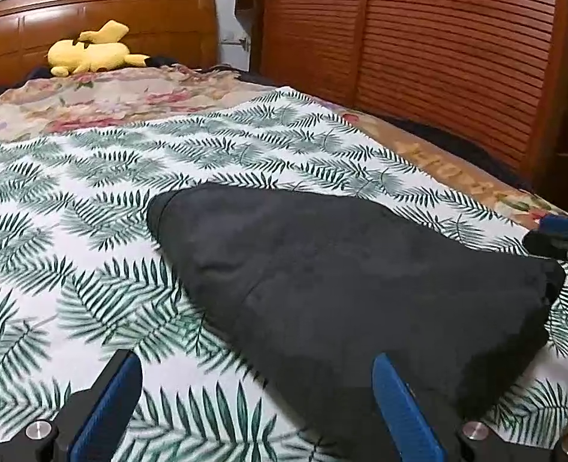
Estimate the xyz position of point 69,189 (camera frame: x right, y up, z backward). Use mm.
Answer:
(-355, 77, -541)

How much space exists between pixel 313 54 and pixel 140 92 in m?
0.670

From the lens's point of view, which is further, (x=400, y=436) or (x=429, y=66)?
(x=429, y=66)

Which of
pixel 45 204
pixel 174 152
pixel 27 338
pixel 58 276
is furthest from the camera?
pixel 174 152

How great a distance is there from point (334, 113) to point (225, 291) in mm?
750

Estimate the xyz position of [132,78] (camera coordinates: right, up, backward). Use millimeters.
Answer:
(-592, 623, -1306)

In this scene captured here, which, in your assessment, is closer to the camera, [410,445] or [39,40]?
[410,445]

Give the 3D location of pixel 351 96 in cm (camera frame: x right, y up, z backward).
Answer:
(23.4, 46.0, -119.0)

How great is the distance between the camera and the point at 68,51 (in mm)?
1254

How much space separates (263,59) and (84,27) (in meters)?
0.871

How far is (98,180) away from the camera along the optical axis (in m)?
0.579

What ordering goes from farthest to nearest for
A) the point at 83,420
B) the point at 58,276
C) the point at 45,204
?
the point at 45,204 > the point at 58,276 > the point at 83,420

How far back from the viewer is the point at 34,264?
0.367m

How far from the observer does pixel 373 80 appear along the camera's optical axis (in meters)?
1.092

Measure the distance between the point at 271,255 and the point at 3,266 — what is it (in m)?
0.336

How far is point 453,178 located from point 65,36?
5.517 feet

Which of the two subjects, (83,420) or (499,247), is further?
(499,247)

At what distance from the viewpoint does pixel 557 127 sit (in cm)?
69.3

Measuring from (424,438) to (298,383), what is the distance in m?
0.155

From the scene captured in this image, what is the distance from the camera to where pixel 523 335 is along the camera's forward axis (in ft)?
0.733

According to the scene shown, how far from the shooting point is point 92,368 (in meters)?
0.261

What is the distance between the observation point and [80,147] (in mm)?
710

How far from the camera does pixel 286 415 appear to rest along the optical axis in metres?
0.245
